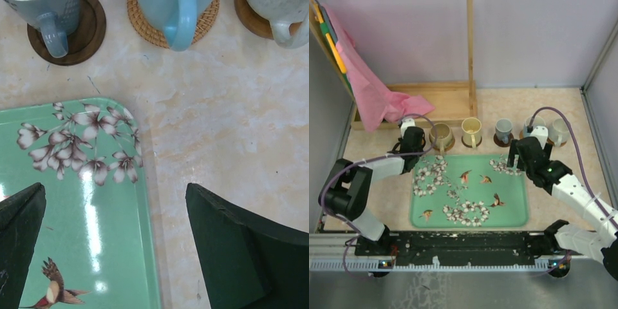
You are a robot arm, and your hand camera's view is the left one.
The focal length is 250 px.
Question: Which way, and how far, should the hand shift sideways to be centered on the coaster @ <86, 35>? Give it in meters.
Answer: 0.037 m left, roughly.

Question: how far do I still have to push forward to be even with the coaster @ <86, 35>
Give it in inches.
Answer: 7.9 in more.

